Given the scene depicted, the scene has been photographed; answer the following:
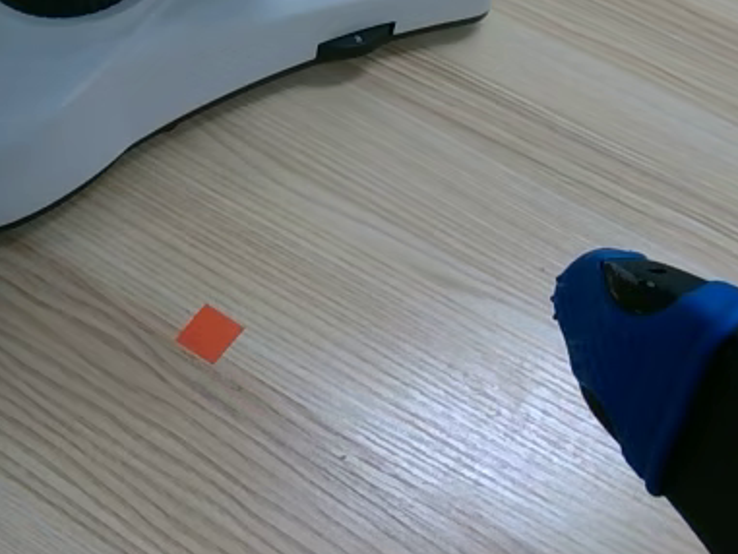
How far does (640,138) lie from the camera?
1.249 feet

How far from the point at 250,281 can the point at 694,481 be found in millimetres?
236

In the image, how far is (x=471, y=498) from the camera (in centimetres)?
28.4

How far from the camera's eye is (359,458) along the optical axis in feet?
0.933

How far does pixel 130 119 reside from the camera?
303 mm

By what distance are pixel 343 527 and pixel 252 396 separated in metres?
0.059

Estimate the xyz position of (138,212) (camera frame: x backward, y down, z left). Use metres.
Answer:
(-0.318, -0.028, 0.099)

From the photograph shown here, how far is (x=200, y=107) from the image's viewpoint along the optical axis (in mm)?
332

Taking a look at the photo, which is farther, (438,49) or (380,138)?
(438,49)

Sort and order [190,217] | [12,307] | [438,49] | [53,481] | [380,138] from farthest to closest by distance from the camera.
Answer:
[438,49], [380,138], [190,217], [12,307], [53,481]

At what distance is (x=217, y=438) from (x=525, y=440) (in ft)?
0.385

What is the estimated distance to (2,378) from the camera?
27.6 cm

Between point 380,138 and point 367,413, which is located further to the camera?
point 380,138

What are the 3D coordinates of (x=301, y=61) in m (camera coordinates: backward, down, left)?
(-0.351, -0.101, 0.032)

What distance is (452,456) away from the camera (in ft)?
0.953

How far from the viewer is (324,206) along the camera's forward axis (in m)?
0.334

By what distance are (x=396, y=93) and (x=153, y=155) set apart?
0.121 m

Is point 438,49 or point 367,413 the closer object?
point 367,413

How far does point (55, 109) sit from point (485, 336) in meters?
0.189

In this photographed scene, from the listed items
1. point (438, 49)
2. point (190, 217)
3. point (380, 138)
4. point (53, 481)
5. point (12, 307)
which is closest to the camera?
point (53, 481)

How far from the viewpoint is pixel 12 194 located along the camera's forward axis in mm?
281

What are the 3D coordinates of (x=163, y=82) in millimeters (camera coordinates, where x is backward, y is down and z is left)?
(-302, -79, 84)

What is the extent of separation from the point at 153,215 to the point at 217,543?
0.450 feet
